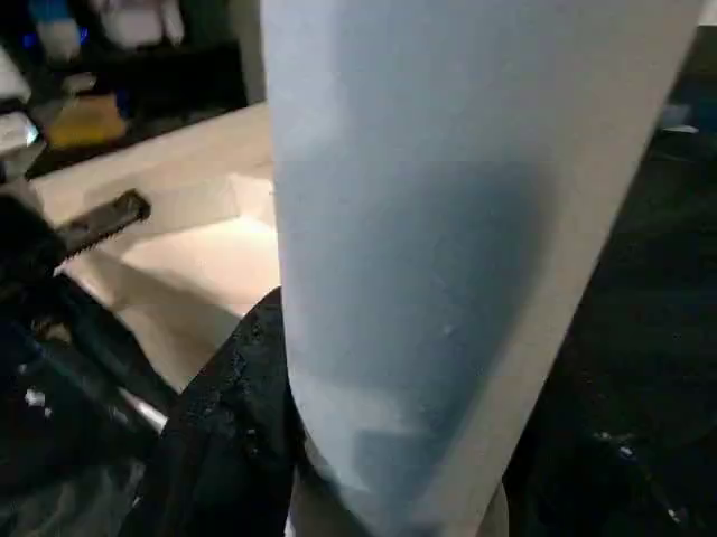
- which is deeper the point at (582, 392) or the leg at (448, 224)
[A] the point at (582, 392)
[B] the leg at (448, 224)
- A
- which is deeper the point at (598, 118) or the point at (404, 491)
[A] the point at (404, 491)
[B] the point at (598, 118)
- A
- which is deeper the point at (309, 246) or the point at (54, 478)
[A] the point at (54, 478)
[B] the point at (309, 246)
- A
